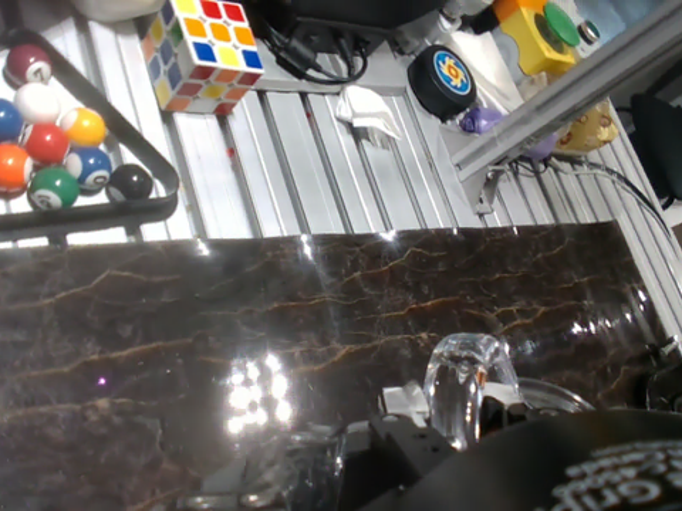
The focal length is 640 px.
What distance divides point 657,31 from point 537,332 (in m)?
0.273

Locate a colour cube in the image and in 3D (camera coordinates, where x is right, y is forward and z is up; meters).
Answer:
[212, 51], at (-0.084, 0.421, 0.133)

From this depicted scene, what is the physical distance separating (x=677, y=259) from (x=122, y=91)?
74.9 centimetres

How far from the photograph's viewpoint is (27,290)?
0.338 metres

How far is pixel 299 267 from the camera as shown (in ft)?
1.508

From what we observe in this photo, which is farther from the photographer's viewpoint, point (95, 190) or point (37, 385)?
point (95, 190)

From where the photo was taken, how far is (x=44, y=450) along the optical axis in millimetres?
313

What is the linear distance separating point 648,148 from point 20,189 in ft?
8.028

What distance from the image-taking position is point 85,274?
0.361 m

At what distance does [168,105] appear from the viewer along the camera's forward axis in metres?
0.441

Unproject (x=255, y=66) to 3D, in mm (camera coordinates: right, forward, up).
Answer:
(-59, 440, 130)

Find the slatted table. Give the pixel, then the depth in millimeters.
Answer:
[296, 169], 505 millimeters

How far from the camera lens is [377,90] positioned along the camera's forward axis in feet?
2.014

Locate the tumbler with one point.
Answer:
(468, 383)

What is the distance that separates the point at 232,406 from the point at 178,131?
19.5 cm

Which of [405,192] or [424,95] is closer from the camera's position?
[405,192]

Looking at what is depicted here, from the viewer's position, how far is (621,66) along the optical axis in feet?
1.703

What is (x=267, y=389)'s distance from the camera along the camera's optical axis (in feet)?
1.321

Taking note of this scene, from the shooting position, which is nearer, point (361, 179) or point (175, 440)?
point (175, 440)

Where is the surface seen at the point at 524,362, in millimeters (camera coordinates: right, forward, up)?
(164, 575, -96)
